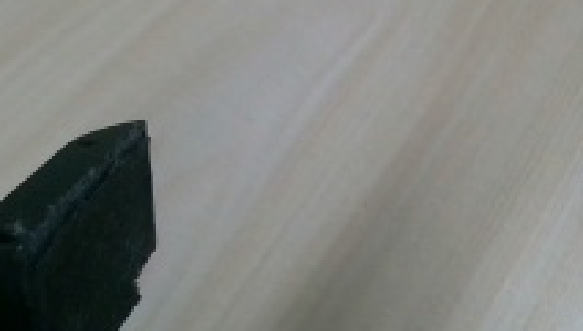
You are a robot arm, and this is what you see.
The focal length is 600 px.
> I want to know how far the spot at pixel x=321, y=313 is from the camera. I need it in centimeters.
17.2
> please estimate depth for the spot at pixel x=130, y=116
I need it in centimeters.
19.4
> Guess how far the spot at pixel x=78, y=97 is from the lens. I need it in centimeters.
19.6
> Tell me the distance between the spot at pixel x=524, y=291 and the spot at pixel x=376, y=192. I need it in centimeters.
5.2
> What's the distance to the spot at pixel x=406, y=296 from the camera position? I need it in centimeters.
17.4
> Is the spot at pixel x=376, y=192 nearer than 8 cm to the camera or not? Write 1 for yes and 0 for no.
0
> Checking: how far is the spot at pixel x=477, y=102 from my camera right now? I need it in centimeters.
19.9
